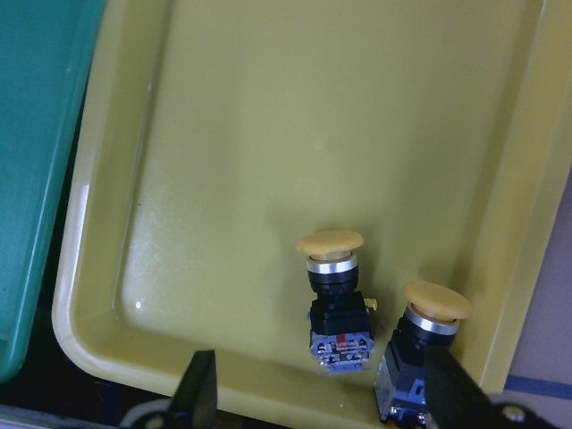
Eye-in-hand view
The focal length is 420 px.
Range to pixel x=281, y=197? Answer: 10.0 inches
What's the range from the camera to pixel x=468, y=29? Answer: 9.4 inches
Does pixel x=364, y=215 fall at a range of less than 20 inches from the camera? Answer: Yes
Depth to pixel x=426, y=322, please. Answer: 8.6 inches
